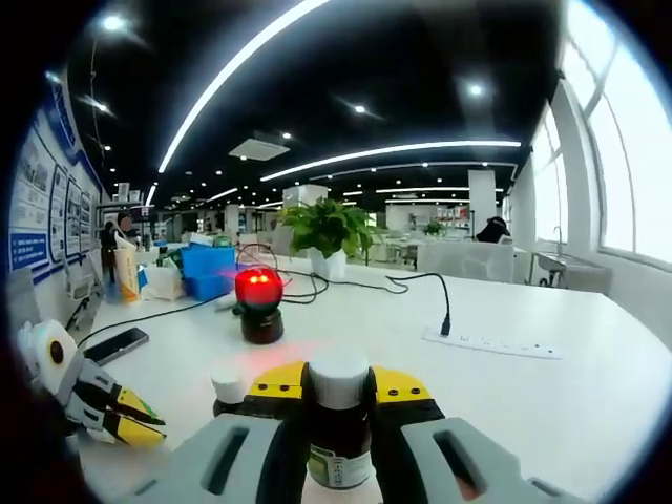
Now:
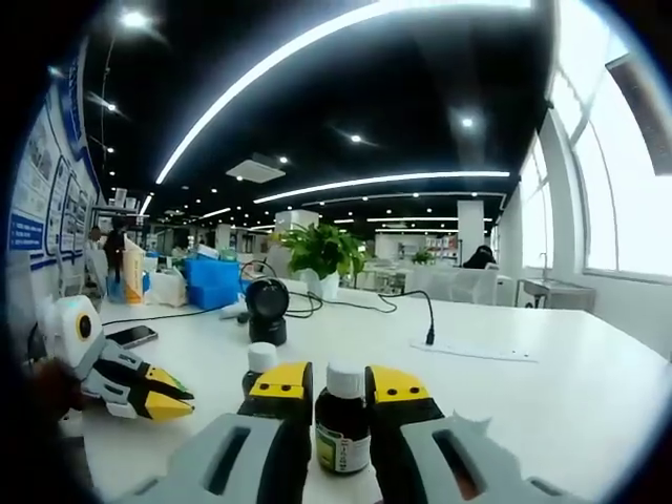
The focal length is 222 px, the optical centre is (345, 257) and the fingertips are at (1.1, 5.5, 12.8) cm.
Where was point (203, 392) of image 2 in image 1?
[187, 402]
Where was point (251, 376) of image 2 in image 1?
[219, 403]
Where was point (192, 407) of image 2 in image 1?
[163, 435]
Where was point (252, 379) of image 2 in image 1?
[221, 406]
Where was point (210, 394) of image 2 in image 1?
[194, 406]
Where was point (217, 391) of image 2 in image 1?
[202, 402]
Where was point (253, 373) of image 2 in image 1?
[220, 403]
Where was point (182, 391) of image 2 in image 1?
[151, 417]
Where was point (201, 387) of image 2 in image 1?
[185, 398]
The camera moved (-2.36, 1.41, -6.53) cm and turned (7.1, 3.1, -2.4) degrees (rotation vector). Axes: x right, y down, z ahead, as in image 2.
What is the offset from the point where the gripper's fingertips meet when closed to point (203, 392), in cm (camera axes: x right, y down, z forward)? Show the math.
Same point in image 1: (187, 402)
Lens distortion: too large to triangulate
Estimated depth: about 21.0 cm
Right of the camera: about -19.1 cm
Down from the camera: about 18.0 cm
Offset = (right, down, depth) - fingertips = (-19.1, 18.0, 21.0) - (1.1, 5.5, 12.8) = (-20.2, 12.5, 8.2) cm
Between the fingers? no
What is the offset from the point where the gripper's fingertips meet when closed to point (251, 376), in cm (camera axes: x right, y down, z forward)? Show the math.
Same point in image 1: (219, 403)
Lens distortion: too large to triangulate
Estimated depth: about 17.6 cm
Right of the camera: about -9.0 cm
Down from the camera: about 11.3 cm
Offset = (right, down, depth) - fingertips = (-9.0, 11.3, 17.6) - (1.1, 5.5, 12.8) = (-10.1, 5.8, 4.8) cm
Between the fingers? no
